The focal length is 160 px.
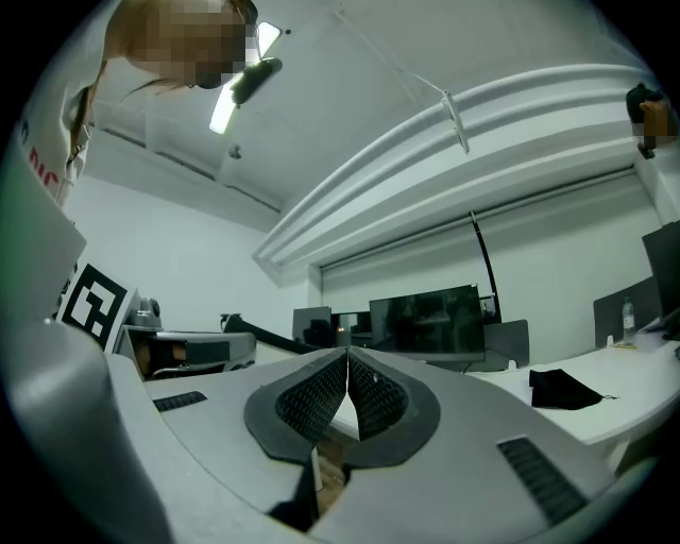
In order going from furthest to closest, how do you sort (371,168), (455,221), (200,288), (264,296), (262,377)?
(264,296) → (200,288) → (371,168) → (455,221) → (262,377)

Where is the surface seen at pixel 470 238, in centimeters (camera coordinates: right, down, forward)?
(91.1, -24.4, 100.0)

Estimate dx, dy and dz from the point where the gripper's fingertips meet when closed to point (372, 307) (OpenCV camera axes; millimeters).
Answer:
(168, 172, 872)

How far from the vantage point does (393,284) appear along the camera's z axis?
1382 millimetres

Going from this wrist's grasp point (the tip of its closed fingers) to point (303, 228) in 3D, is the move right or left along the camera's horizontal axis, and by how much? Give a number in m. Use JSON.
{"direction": "left", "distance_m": 0.454}

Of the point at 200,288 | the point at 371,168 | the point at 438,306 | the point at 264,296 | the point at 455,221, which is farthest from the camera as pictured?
the point at 264,296

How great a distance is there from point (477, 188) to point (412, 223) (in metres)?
0.532

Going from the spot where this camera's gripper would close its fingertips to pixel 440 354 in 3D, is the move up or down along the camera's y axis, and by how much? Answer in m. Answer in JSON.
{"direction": "down", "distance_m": 0.351}

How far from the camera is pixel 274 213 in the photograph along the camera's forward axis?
9.102 feet

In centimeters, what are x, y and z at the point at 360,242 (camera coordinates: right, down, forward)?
(13.4, -27.3, 149.6)

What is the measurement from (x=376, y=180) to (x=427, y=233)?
590 mm

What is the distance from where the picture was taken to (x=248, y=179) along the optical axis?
91.90 inches

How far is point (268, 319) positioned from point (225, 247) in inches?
49.12

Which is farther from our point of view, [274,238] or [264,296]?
[264,296]

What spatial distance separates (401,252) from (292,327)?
1.359 m

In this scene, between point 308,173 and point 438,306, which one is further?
point 308,173

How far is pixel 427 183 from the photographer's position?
3.310 feet

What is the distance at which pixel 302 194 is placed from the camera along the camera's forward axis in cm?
247.0

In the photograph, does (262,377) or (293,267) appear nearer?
(262,377)

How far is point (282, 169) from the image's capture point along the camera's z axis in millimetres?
2209

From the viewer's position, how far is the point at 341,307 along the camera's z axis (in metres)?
1.754

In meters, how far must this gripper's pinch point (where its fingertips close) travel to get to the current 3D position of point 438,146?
1.158

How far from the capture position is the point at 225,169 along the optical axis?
195.9 centimetres

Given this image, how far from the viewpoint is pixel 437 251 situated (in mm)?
1166

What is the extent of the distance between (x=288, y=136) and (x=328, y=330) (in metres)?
2.430

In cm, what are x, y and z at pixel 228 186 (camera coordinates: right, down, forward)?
(-205.8, -149.1, 224.0)

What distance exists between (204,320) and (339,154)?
287.2 cm
